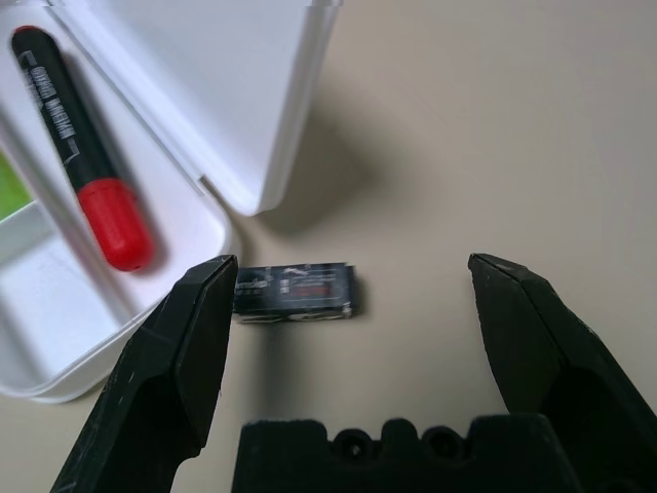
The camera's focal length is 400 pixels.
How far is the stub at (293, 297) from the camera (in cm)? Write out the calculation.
Real span ≈ 1.8 cm
Opposite edges: (292, 265), (294, 321)
Apparent span = √((294 - 292)² + (321 - 265)²) = 56 px
Depth = focal length × real span / apparent span = 400 × 1.8 / 56 = 12.9 cm
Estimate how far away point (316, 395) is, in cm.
12.9
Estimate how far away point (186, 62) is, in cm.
13.4
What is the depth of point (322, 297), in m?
0.127
